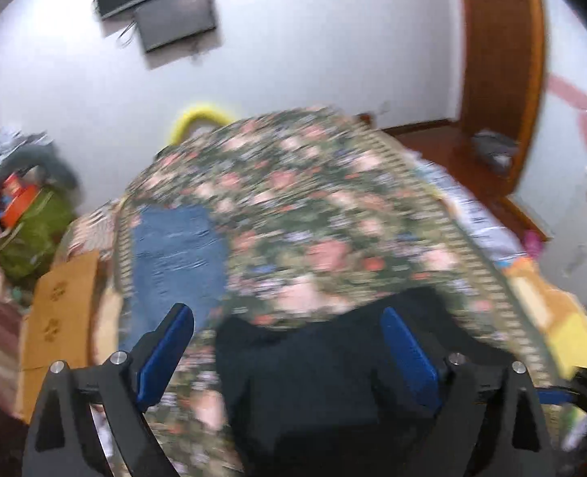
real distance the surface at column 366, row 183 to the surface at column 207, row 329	0.419 meters
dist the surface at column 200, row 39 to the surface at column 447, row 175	1.283 meters
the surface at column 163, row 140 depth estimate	1.214 meters
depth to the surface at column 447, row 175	0.501 meters
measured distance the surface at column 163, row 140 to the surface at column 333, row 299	1.364 meters
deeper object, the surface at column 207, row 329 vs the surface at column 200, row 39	The surface at column 200, row 39
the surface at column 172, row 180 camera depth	0.589 meters
